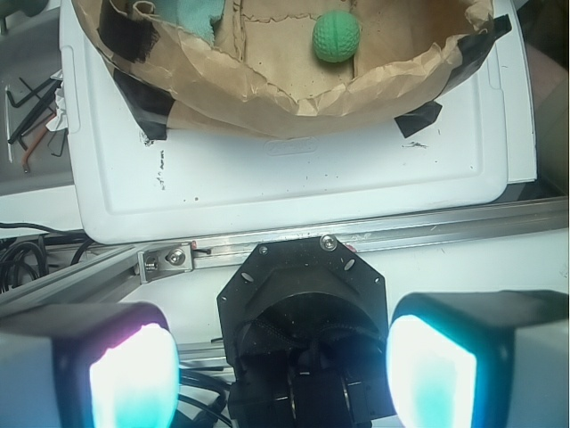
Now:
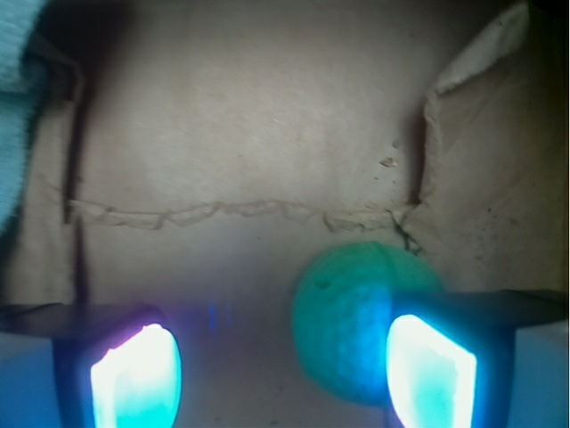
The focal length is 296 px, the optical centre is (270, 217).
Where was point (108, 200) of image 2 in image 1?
[252, 14]
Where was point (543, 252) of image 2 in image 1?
[403, 28]
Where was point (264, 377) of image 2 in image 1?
[306, 71]
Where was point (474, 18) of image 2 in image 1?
out of view
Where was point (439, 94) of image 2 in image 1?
out of view
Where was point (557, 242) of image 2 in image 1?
[408, 24]
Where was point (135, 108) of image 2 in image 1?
out of view
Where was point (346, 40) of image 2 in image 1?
out of view
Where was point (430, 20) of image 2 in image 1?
out of view
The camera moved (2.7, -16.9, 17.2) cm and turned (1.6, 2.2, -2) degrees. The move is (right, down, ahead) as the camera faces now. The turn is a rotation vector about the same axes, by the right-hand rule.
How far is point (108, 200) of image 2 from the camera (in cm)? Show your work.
Match in image 1: (252, 14)
Lens distortion: too large to triangulate
Estimated depth ≈ 8.4 cm
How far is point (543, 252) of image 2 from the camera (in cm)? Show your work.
Match in image 1: (403, 28)
Lens distortion: too large to triangulate
Estimated depth ≈ 8.6 cm
